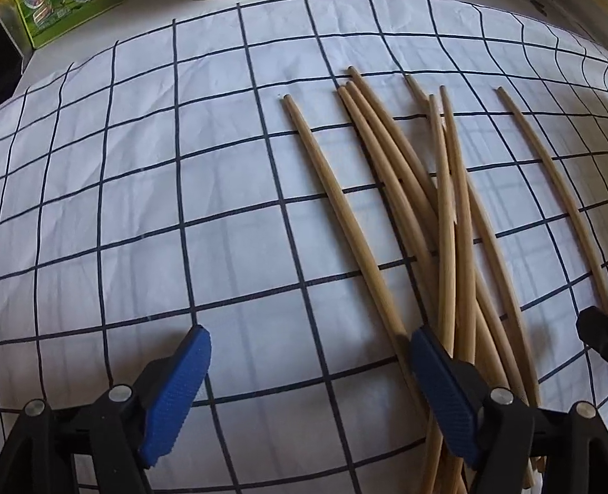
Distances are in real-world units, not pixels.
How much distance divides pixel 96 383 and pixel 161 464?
0.152ft

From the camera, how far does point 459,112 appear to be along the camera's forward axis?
0.552 feet

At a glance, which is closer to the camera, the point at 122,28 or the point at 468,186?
the point at 468,186

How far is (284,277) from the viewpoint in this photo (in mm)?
132

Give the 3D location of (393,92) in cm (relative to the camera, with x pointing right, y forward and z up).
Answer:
(5.3, 17.0, 9.1)

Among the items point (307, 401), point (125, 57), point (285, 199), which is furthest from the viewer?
point (125, 57)

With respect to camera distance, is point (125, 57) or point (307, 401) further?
point (125, 57)

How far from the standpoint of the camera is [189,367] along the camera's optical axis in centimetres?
9.6

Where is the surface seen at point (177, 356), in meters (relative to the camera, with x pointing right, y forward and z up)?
(-0.041, 0.094, -0.035)

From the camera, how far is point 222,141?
155mm

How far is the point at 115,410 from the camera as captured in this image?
0.216 feet

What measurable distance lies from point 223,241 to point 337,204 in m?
0.053

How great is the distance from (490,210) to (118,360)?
0.192 metres

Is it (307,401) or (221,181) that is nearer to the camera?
(307,401)

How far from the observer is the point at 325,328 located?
12.5cm

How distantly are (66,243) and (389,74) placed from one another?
0.691 ft

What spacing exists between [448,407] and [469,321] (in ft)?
0.156

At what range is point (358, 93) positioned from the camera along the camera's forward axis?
0.165 meters

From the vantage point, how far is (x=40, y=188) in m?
0.147

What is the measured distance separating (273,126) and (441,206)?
0.303 feet

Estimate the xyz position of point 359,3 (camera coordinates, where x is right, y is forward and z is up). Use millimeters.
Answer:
(39, 180, 174)

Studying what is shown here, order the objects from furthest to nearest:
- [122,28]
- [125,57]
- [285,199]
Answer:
1. [122,28]
2. [125,57]
3. [285,199]

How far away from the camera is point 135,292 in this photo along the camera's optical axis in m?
0.129
